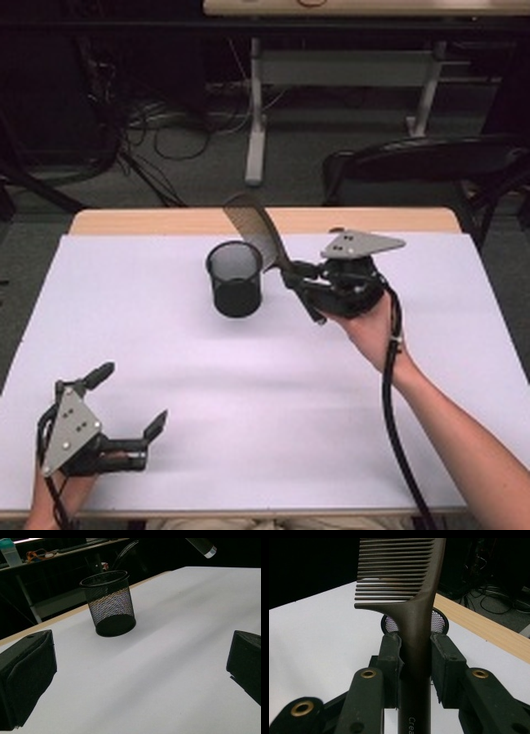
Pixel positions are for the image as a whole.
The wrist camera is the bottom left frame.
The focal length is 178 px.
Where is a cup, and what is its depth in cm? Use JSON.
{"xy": [111, 602], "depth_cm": 30.2}
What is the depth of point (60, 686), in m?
0.243
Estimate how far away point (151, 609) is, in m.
0.407
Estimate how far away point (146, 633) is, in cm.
32.2
